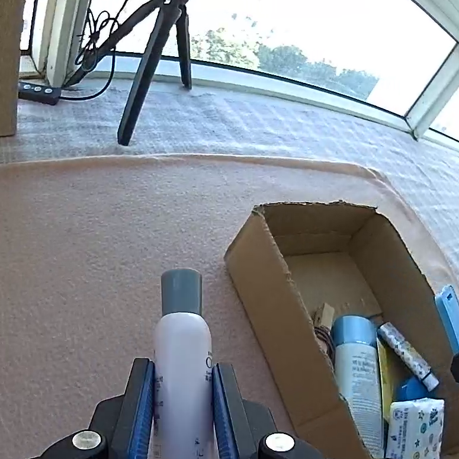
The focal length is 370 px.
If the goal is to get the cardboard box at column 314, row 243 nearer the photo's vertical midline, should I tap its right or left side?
right
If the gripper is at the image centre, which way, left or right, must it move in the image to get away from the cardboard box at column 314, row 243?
left
